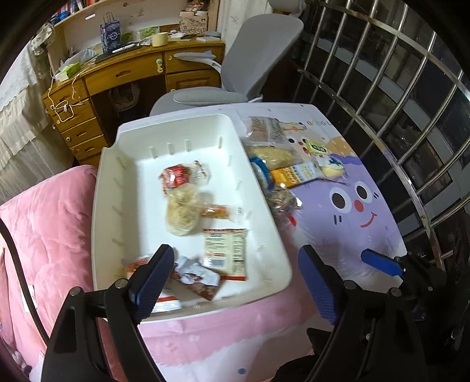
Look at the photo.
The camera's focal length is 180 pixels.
**Question:** I'm about to grab the white labelled packet near <226, 249>. How wide is it, in cm? A rough figure will do.
**Answer:** 6 centimetres

**Question:** distance from the round rice cracker near <180, 215> to the white bin near <117, 187>, in cm? A rough figure will do.
**Answer:** 16 centimetres

**Question:** What distance is there between the grey office chair near <249, 67> and the bread bag near <267, 130>, in cm? A rough figure will do.
**Answer:** 42 centimetres

**Question:** Range to the orange packet near <293, 172>, in cm? A rough figure will do.
**Answer:** 36 centimetres

